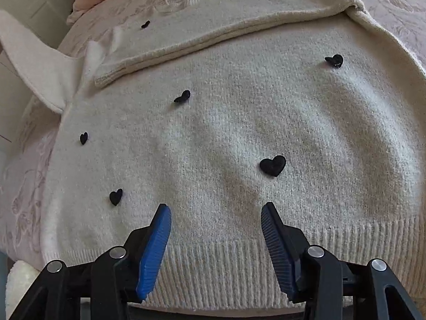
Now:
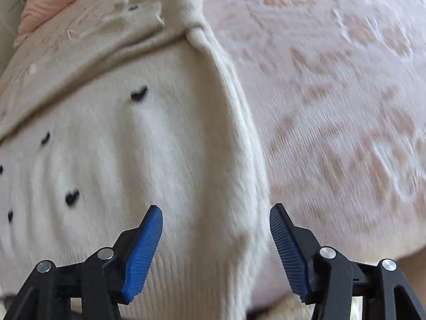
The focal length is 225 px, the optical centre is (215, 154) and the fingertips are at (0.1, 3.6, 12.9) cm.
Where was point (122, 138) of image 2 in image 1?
[331, 100]
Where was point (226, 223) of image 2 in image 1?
out of view
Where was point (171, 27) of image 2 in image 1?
[331, 3]
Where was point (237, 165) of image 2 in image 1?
out of view
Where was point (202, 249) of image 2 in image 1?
out of view
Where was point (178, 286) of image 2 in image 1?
[414, 245]
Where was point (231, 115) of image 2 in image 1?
out of view
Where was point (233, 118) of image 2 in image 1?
out of view
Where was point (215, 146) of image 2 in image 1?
out of view
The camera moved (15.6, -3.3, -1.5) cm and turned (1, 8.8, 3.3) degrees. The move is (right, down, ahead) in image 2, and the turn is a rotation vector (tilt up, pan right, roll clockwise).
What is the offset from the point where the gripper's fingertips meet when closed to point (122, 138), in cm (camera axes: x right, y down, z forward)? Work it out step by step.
Match in image 1: (331, 100)
Lens distortion: too large to triangulate
Depth by eye ≈ 20.1 cm
Right of the camera ≈ -8.9 cm
Down from the camera ≈ -1.6 cm
From the fingertips = (right, down, depth) - fingertips = (-8.9, -1.6, 20.1) - (0.1, 3.6, 12.9) = (-9.0, -5.2, 7.2) cm
Between the fingers? no
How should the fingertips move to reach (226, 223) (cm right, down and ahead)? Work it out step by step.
Match in image 1: out of view, so can't triangulate
Depth by eye ≈ 13.5 cm
Right of the camera ≈ 0.7 cm
Down from the camera ≈ 4.3 cm
From the fingertips = (right, down, depth) - fingertips = (0.7, 4.3, 13.5) - (0.1, 3.6, 12.9) = (0.6, 0.7, 0.6) cm
Between the fingers? yes
